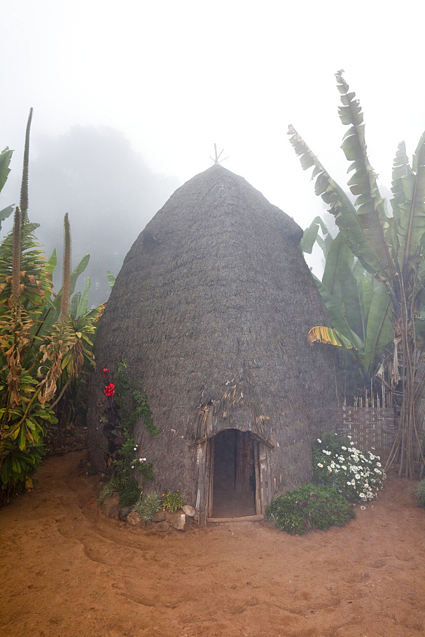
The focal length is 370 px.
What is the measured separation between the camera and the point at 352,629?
12.0 feet

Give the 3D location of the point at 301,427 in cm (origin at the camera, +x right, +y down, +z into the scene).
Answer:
(166, 203, 684)

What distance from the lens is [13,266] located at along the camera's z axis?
16.3 ft

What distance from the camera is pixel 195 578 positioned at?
4527 millimetres

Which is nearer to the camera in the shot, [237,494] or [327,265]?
[237,494]

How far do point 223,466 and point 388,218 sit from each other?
21.7ft

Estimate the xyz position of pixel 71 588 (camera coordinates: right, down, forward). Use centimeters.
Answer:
(-158, 304, 414)

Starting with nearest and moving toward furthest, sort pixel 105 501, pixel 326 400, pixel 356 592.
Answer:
pixel 356 592 → pixel 105 501 → pixel 326 400

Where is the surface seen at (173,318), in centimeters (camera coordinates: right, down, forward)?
(-76, -1, 719)

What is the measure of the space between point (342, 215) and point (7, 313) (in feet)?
22.2

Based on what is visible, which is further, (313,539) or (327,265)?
(327,265)

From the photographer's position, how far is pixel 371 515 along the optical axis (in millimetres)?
6258

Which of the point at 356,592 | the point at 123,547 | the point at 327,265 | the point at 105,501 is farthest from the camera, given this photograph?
the point at 327,265

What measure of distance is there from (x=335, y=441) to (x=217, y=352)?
130 inches

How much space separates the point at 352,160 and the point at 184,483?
686 centimetres

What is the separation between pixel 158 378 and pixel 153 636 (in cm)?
384

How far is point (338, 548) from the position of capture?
524 cm

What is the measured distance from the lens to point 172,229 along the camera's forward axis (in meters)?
8.54

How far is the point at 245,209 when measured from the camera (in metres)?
8.30

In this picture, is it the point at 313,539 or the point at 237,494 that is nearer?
the point at 313,539

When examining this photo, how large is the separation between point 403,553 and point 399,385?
172 inches

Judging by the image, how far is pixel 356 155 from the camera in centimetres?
697

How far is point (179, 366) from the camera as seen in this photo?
6621 millimetres
